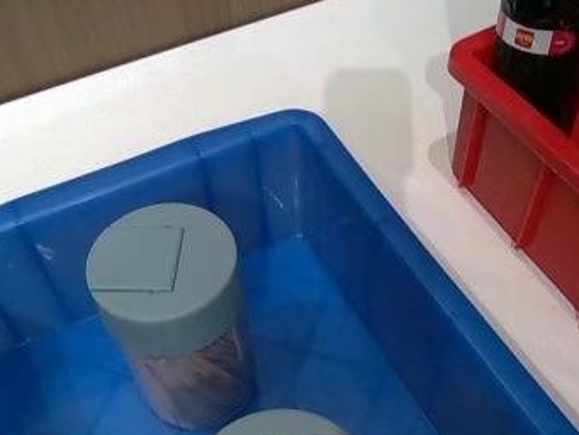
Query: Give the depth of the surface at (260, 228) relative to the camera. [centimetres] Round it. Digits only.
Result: 31
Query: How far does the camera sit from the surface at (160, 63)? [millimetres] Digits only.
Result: 429
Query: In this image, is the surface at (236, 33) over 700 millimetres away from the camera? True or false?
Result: false
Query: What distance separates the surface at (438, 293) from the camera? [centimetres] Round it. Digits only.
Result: 22
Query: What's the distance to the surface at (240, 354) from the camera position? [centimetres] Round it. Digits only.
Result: 24
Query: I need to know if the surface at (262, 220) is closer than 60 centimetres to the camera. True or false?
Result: true
